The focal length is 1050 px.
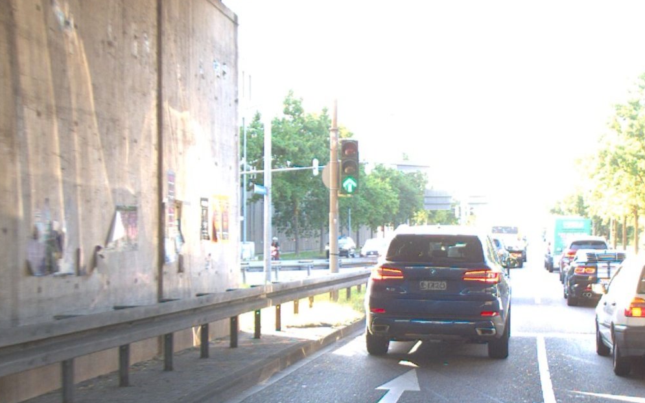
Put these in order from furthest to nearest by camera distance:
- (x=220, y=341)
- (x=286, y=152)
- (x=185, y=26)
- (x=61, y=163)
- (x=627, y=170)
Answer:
(x=286, y=152) → (x=627, y=170) → (x=220, y=341) → (x=185, y=26) → (x=61, y=163)

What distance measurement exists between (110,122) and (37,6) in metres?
1.89

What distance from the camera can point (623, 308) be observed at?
12509mm

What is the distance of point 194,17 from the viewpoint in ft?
46.3

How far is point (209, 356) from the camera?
12.7 m

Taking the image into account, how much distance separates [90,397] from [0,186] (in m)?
1.96

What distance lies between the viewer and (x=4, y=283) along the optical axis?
8.75m

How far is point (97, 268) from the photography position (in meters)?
10.6

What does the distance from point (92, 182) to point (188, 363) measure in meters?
2.53

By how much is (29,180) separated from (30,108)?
0.60 m

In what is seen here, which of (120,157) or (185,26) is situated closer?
(120,157)

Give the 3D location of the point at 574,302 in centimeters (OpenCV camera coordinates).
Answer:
(618, 237, 2544)

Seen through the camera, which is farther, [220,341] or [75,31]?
[220,341]

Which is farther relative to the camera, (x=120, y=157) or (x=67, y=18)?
(x=120, y=157)

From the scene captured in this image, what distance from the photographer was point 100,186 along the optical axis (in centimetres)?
1070

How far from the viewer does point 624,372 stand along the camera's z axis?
12.3 m

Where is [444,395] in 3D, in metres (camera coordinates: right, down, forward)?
(1.25, 1.90, 10.69)

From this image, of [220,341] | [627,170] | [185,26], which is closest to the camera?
[185,26]

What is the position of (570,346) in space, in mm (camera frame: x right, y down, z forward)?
(3810, 2127, 15885)

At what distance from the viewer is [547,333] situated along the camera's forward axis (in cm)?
1804

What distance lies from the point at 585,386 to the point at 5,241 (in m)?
6.37

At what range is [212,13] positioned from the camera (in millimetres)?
15001

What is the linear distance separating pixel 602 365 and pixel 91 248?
6894 millimetres
